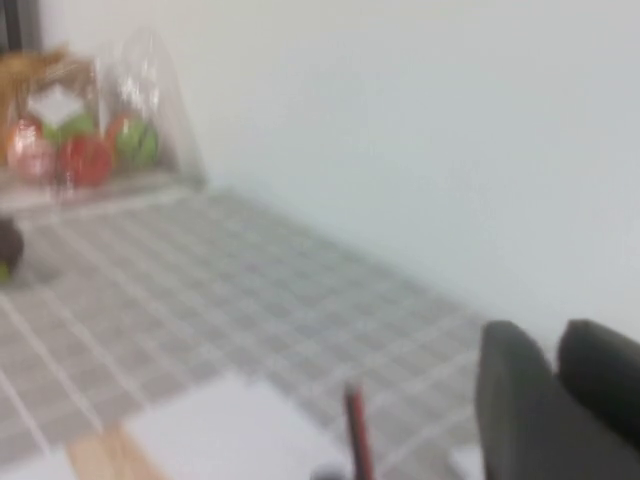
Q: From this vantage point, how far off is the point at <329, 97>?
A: That's 0.657 m.
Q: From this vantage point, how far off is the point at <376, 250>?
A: That's 0.668 m.
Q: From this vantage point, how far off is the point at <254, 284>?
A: That's 0.628 m.
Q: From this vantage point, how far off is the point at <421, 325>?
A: That's 0.561 m.
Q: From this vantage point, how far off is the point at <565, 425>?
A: That's 0.076 m.
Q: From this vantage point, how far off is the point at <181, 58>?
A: That's 0.828 m.
